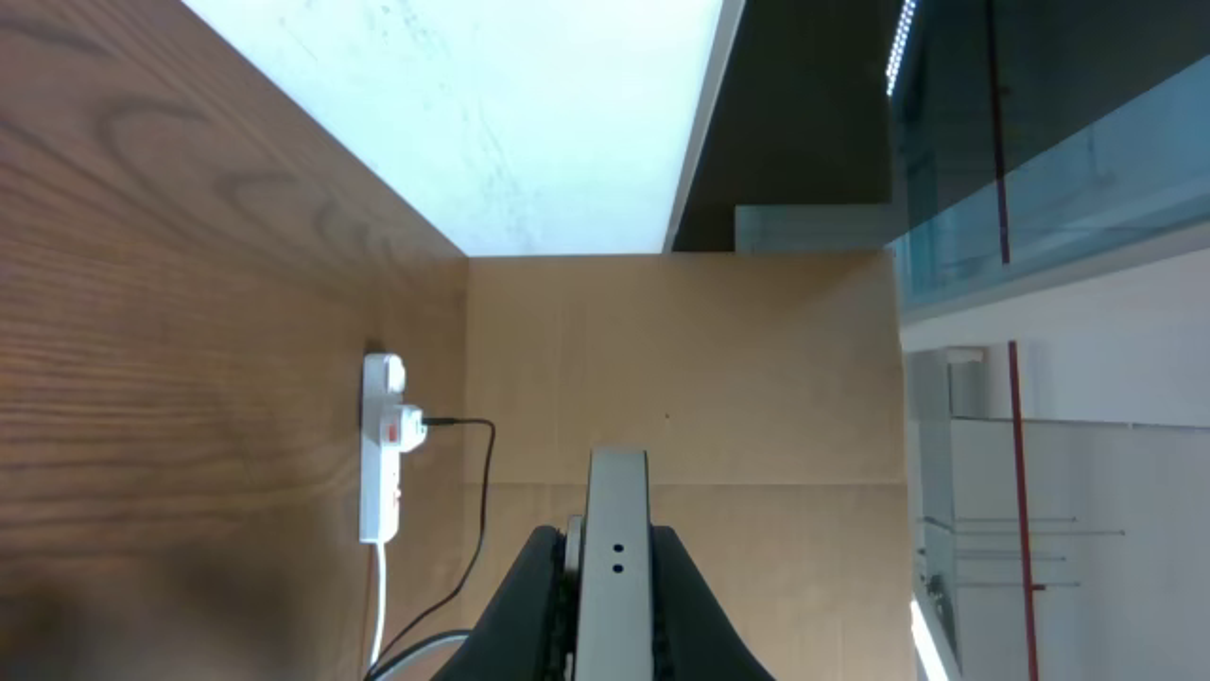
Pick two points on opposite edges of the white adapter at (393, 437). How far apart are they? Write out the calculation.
Physical size ≈ 20.5 cm
Opposite edges: (392, 536), (395, 357)
Size in the image = √((395 - 392)² + (536 - 357)²) = 179 px
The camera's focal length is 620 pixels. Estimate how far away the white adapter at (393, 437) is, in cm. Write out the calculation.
Distance from the camera = focal length × physical size / size in the image = 620 × 20.5 / 179 = 71.0 cm
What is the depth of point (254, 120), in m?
0.48
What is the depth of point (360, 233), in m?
0.68
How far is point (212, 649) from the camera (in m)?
0.43
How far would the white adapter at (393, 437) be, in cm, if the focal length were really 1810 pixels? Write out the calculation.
Distance from the camera = focal length × physical size / size in the image = 1810 × 20.5 / 179 = 207.3 cm
